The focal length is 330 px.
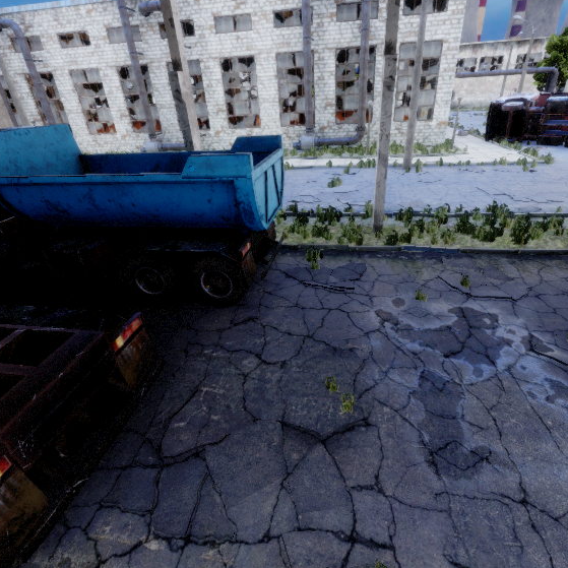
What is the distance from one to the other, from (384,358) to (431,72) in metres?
32.4

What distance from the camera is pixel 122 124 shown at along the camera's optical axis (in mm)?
28785

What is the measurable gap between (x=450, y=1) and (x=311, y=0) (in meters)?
9.25

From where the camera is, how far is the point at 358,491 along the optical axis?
391 cm

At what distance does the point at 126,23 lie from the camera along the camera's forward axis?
23.6 metres

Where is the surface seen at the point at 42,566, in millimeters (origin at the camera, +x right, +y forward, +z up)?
(-2479, 3564, -2893)

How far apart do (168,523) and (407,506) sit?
2673 mm

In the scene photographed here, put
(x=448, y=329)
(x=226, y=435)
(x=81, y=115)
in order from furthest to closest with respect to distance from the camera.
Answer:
1. (x=81, y=115)
2. (x=448, y=329)
3. (x=226, y=435)

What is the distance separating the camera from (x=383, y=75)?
819cm

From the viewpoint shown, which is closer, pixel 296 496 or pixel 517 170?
pixel 296 496

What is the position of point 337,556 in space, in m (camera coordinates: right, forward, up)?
(0.55, 3.41, -2.75)

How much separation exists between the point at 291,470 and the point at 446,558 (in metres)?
1.79

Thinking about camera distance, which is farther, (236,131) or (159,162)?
(236,131)

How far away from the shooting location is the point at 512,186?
1401 centimetres

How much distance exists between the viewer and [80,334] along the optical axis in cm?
412

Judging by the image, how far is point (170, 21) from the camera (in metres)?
8.76

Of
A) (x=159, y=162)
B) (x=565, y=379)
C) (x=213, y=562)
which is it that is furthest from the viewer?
(x=159, y=162)

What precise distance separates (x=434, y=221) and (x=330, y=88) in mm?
19110

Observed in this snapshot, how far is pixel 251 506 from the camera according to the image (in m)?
3.87

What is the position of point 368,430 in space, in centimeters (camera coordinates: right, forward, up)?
(117, 455, -201)

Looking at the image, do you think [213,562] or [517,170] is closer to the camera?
[213,562]

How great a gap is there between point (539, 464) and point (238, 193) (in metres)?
5.81

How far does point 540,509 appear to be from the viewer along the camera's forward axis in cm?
359
